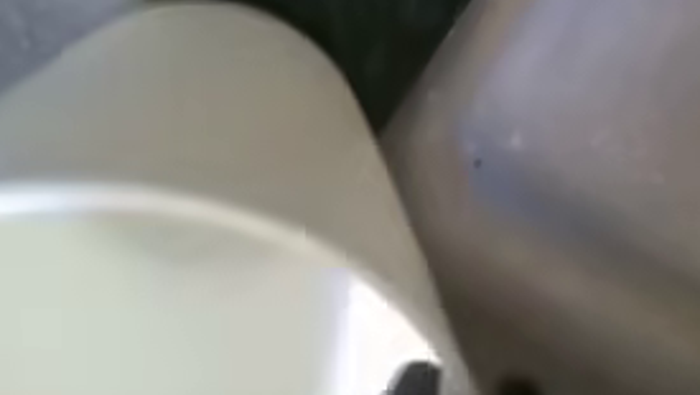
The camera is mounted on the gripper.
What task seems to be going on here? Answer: Possibly reaching for a pale container
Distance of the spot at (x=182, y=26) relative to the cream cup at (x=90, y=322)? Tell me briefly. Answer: The 3D distance between the cream cup at (x=90, y=322) and the spot at (x=182, y=26) comes to 4.9 cm.
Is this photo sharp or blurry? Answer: The photo is blurry, with soft edges and little fine detail.
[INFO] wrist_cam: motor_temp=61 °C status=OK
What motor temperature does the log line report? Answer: The log line reports a motor temperature of 61 °C.
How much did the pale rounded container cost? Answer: I can't tell its price from the photo.
